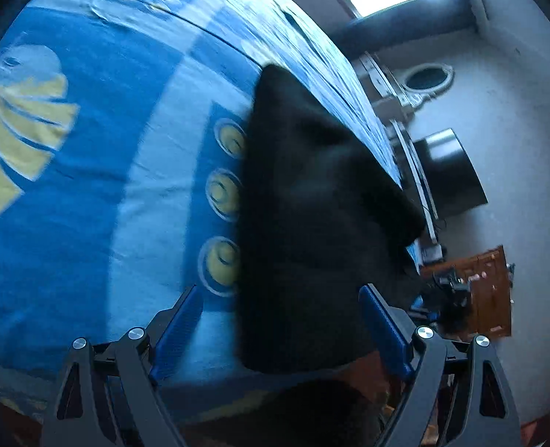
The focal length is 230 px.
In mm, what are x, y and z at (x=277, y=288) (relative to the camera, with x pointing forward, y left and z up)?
(116, -1, -34)

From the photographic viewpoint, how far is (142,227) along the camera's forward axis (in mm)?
98

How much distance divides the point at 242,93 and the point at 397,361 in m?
0.24

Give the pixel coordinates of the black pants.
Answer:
(315, 219)

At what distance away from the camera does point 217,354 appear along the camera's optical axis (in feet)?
0.35

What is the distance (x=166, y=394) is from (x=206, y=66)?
25.0cm

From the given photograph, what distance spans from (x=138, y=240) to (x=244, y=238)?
0.06 m

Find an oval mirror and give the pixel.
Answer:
(426,79)

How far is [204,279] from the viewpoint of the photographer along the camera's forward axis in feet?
0.39

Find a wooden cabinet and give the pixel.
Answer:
(488, 292)

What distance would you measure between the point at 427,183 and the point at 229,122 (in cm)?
203.6

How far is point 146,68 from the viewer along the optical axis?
0.381 ft

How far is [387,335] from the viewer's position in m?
0.08

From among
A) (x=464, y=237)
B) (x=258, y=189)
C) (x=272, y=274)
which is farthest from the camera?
(x=464, y=237)

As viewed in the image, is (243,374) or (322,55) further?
(322,55)

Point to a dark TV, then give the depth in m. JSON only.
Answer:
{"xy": [449, 175], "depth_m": 1.503}

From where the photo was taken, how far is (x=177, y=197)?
0.12 metres

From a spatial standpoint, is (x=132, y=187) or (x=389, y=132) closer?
(x=132, y=187)

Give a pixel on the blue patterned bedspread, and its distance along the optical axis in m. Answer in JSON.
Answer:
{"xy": [95, 208], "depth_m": 0.081}

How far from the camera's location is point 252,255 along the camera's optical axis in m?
0.13

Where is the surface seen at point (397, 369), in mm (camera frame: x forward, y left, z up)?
(60, -45, -54)

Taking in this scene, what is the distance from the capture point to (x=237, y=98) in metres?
0.19
